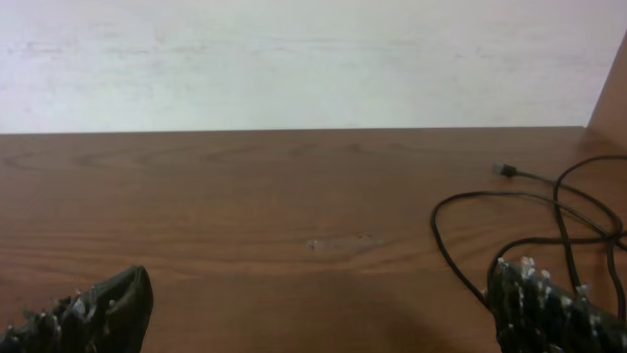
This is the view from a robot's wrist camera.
Input: Which of these two is further from the camera: pixel (621, 118), pixel (243, 221)?
Output: Pixel (621, 118)
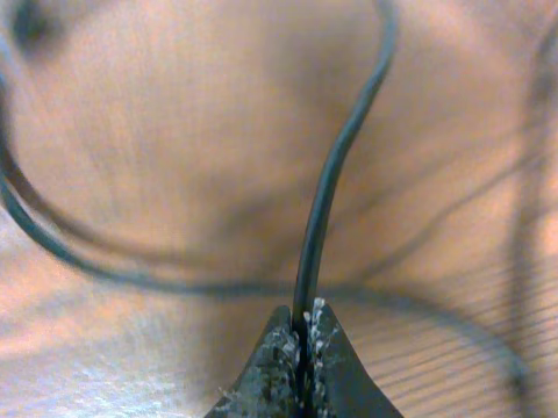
Input: Which of these two is further from the camera: pixel (516, 149), pixel (217, 339)?
Output: Pixel (516, 149)
